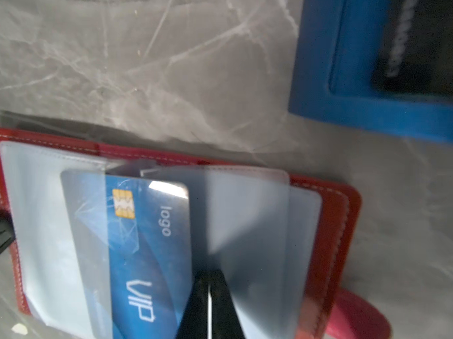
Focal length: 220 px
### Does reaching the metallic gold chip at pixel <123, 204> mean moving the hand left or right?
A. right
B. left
B

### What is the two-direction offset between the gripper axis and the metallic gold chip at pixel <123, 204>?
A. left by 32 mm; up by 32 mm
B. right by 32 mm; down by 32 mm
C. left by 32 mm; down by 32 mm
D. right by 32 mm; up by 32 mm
A

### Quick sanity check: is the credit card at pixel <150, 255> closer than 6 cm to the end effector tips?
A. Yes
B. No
A

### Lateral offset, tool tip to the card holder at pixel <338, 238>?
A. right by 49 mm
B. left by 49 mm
A

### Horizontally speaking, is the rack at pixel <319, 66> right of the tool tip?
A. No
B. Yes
B

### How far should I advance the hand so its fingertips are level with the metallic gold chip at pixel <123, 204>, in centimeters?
0.9 cm

